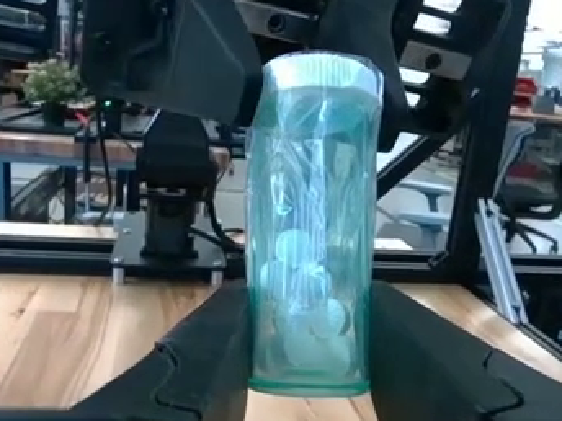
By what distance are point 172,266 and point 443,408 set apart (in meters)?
0.53

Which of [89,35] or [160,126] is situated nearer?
[89,35]

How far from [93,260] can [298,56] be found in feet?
1.71

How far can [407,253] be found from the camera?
0.71 metres

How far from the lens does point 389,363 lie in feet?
0.29

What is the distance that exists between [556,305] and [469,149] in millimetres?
248

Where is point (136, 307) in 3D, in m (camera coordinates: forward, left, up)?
(0.518, 0.143, -0.096)

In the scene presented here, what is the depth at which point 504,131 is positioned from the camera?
626 mm

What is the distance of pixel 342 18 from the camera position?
0.520 ft

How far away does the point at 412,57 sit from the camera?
18.9 centimetres

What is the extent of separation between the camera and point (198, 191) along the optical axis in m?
0.59

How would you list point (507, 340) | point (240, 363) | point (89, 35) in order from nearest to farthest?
point (240, 363)
point (89, 35)
point (507, 340)

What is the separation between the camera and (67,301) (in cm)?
51.4

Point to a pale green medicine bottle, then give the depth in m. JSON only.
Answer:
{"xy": [311, 227], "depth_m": 0.100}

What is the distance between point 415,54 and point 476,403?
151mm

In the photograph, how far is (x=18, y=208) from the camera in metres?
1.74

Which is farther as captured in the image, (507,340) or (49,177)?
(49,177)

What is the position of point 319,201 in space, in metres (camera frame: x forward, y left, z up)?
(0.101, -0.007, 0.002)
